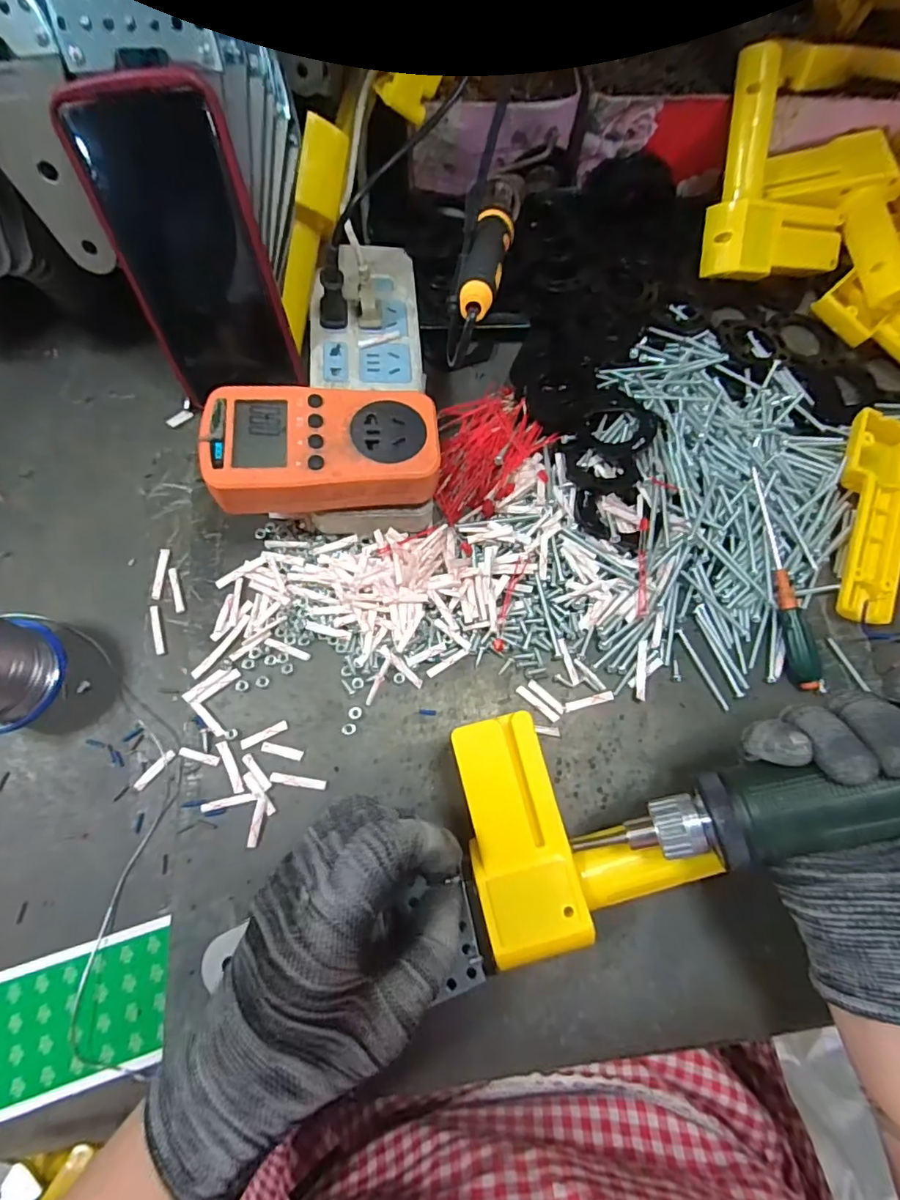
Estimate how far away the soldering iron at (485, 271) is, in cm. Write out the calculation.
Opposite edges: (510, 175), (452, 369)
Physical size across the view ≈ 11.5 cm
Size in pixels = sqrt((510 - 452)^2 + (369 - 175)^2) = 202 px
Focal length ≈ 540 px
Depth = focal length * physical size / size in pixels = 540 * 11.5 / 202 = 30.7 cm
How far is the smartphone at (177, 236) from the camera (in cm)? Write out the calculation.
Opposite edges: (99, 76), (203, 406)
Physical size across the view ≈ 20.1 cm
Size in pixels = sqrt((203 - 99)^2 + (406 - 76)^2) = 346 px
Depth = focal length * physical size / size in pixels = 540 * 20.1 / 346 = 31.4 cm
